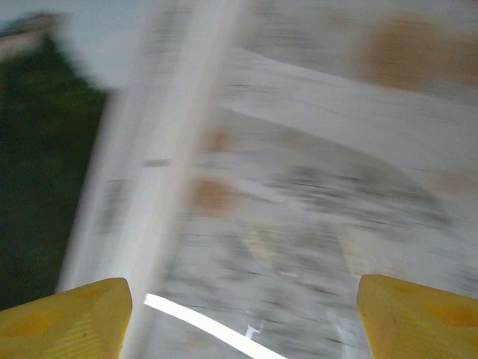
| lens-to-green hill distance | 9.4 inches. |
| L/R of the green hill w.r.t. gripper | Left. |
